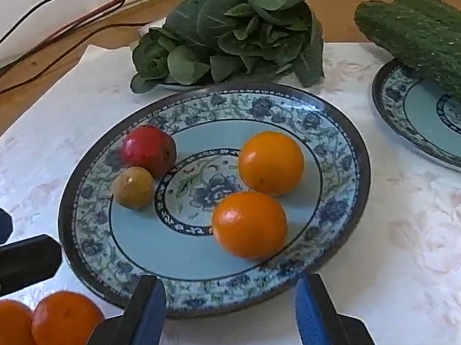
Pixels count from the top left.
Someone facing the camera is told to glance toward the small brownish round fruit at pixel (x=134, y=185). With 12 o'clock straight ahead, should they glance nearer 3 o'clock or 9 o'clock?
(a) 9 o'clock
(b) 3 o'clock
b
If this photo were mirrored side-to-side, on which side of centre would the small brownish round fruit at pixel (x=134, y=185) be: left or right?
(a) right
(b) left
a
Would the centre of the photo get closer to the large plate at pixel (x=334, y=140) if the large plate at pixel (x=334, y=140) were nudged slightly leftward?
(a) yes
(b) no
a
